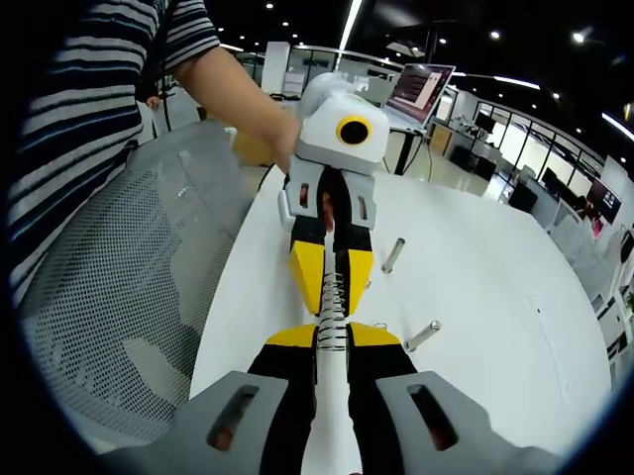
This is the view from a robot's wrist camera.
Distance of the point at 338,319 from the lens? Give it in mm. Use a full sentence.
In camera coordinates, the point at 338,319 has a depth of 124 millimeters.

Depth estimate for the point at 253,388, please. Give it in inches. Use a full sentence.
From the lens, the point at 253,388 is about 2.0 inches away.

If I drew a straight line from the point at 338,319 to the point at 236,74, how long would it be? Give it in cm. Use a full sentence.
In the real scene, the point at 338,319 and the point at 236,74 are separated by 29.8 centimeters, point to point.

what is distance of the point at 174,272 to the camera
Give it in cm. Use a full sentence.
The point at 174,272 has a depth from the camera of 21.1 centimeters.

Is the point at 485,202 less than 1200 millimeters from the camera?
yes

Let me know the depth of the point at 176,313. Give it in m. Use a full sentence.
The distance from the camera to the point at 176,313 is 0.191 meters.

